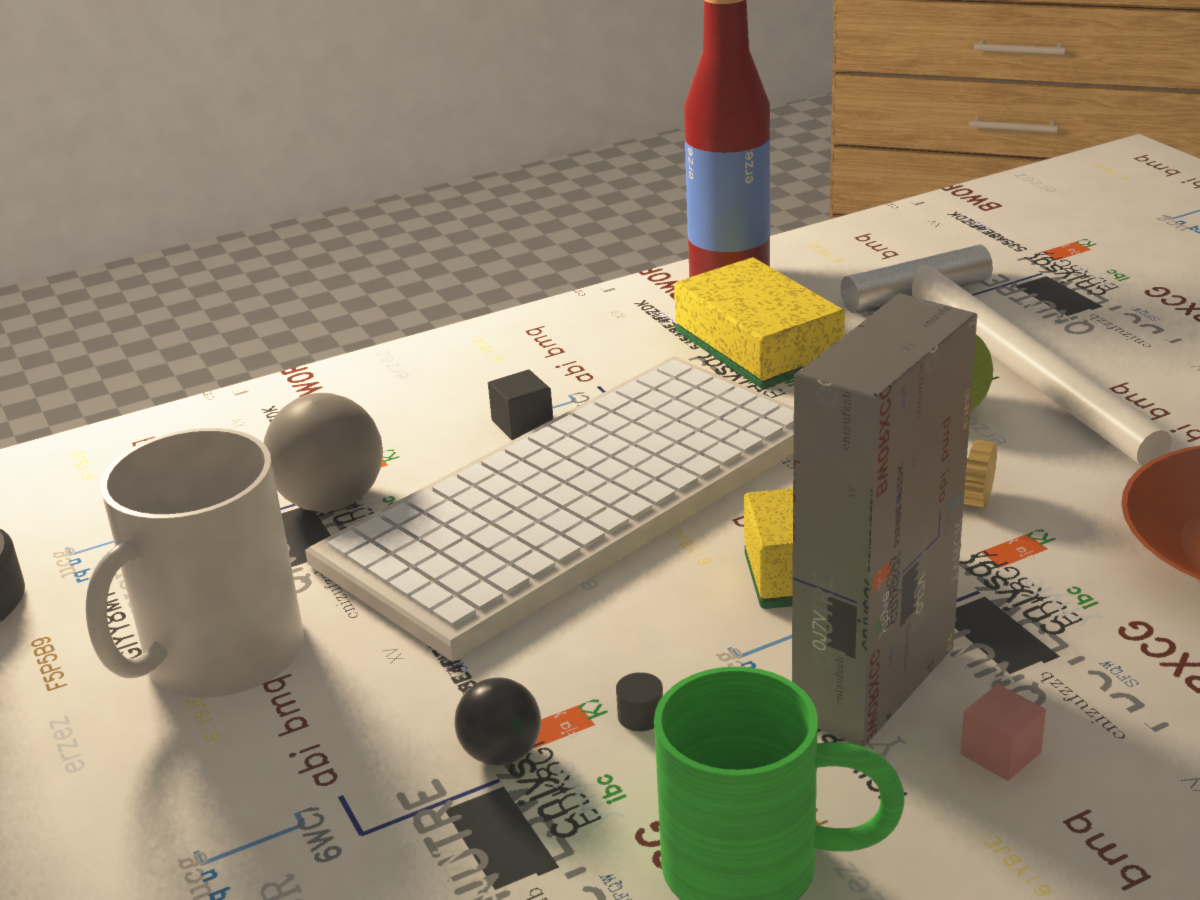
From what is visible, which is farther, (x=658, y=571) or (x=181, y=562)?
(x=658, y=571)

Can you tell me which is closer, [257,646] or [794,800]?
[794,800]

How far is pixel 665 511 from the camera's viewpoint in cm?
93.4

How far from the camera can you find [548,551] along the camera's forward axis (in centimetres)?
90.1

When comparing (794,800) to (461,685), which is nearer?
(794,800)

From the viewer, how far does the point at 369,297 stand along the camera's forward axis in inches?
120.02

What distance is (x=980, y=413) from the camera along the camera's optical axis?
1.03 metres

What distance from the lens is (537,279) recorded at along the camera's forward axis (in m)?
3.07

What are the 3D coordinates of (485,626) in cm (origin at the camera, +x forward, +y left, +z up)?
(85.6, 6.0, -9.3)

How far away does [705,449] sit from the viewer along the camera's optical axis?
0.98m

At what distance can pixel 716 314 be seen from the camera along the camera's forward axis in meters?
1.09

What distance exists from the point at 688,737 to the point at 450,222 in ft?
8.86

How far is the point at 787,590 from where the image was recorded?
86.8cm

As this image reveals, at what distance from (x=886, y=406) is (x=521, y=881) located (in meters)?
0.26

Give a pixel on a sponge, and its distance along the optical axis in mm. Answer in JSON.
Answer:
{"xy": [756, 320], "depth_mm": 1076}

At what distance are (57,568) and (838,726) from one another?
463 mm

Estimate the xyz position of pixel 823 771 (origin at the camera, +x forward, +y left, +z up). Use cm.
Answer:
(76.6, -10.5, -15.1)

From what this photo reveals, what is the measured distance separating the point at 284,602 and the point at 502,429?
0.24 metres
